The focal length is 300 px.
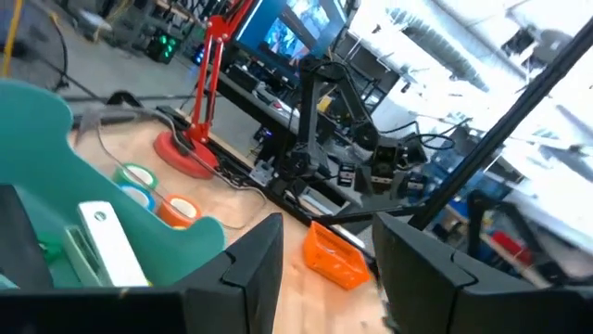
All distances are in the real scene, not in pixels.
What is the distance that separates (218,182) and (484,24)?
4206 millimetres

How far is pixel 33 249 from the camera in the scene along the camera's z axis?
10.30 inches

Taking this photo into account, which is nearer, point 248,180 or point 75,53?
point 248,180

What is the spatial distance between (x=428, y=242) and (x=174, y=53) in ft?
17.892

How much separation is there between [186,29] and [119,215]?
5.165 meters

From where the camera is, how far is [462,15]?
148.84 inches

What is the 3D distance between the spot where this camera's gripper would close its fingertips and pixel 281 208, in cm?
69.6

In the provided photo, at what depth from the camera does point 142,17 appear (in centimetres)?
401.2

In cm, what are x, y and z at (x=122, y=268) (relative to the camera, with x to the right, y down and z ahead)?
(-17.4, 9.7, 29.4)

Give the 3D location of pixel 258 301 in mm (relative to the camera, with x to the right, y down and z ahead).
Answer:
(-9, 30, 68)

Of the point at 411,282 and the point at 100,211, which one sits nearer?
the point at 411,282

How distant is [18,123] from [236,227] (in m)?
0.361

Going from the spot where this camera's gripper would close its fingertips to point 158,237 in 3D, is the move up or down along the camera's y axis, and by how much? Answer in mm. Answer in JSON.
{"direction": "down", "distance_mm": 59}

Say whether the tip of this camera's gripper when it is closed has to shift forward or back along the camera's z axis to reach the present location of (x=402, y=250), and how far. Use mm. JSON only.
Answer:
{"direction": "back", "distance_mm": 28}

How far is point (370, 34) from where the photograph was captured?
15.341ft

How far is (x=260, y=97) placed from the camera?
1139 millimetres

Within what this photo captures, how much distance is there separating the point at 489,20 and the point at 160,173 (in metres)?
4.248

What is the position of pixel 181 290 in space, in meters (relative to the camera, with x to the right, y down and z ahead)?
(-0.014, 0.014, 0.036)

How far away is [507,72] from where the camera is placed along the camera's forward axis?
149.44 inches

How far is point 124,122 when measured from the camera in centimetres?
63.2

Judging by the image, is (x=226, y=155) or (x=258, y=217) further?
(x=226, y=155)

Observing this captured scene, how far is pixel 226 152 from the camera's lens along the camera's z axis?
32.65 inches

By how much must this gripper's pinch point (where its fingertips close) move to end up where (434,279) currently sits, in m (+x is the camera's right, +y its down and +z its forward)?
(0.020, 0.005, -0.043)

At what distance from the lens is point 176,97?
3.842 metres

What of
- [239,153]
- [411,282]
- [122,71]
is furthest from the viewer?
[122,71]

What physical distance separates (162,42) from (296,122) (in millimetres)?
4148

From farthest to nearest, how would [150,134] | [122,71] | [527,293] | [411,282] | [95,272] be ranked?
[122,71] → [150,134] → [95,272] → [411,282] → [527,293]
